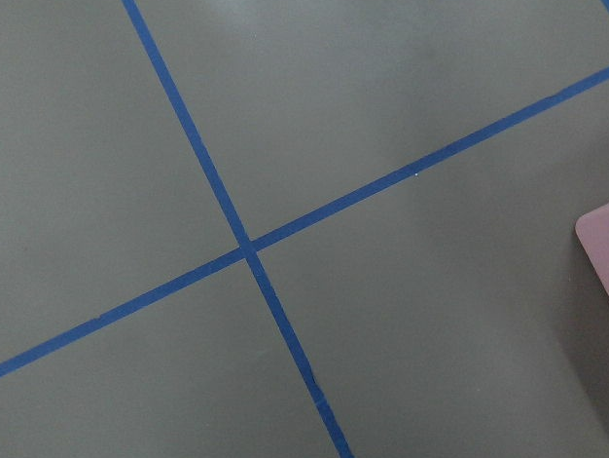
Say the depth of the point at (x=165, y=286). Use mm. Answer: 378mm
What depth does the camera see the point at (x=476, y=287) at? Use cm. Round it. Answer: 38cm
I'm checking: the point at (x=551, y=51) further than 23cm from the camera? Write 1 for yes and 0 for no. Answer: 1
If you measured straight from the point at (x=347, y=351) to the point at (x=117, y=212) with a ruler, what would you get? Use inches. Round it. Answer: 9in
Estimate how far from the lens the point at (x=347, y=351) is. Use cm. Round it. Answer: 38cm
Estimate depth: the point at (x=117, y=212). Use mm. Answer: 385mm
